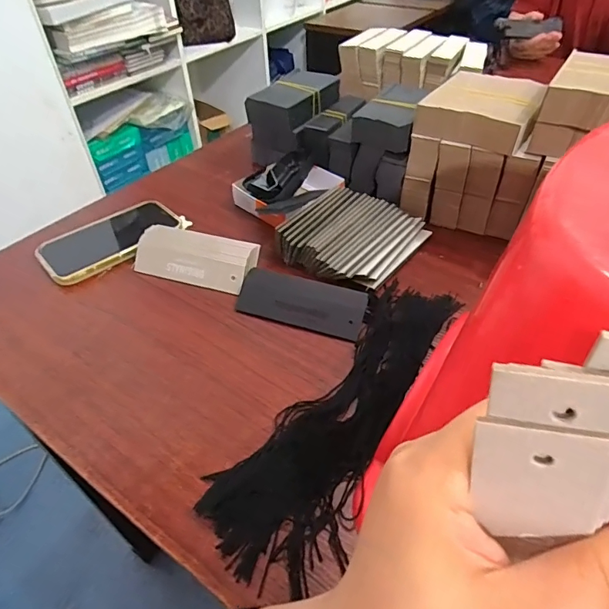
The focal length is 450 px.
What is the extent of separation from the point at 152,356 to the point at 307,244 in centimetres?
18.9

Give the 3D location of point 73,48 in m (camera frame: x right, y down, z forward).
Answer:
(-0.630, -0.699, 1.229)

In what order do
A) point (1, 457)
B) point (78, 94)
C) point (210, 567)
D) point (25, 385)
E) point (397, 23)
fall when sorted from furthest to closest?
point (397, 23), point (78, 94), point (1, 457), point (25, 385), point (210, 567)

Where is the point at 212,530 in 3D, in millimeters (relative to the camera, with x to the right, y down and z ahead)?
(-62, 151, 301)

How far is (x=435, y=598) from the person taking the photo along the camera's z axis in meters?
0.116

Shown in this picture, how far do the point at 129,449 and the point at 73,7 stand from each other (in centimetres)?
138.1

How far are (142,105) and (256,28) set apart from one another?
0.662 m

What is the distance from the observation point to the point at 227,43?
1738 millimetres

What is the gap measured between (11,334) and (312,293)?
0.938ft

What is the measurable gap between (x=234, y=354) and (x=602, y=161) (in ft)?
1.017

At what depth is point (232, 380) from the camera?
1.288ft

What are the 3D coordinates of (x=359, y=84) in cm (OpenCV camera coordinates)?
(9.5, -38.0, 77.8)

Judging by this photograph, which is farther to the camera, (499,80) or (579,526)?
(499,80)

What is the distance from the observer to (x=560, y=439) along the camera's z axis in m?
0.104

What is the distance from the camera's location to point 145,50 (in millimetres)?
1406

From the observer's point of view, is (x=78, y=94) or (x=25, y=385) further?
(x=78, y=94)

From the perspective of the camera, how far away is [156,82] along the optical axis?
1580 mm

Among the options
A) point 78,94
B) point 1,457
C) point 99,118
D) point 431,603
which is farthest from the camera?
point 99,118

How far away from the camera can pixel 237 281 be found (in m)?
0.463

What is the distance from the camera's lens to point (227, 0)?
166.8 cm

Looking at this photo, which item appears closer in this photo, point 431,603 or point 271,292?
point 431,603

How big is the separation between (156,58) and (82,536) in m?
1.397

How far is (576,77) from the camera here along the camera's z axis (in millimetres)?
422
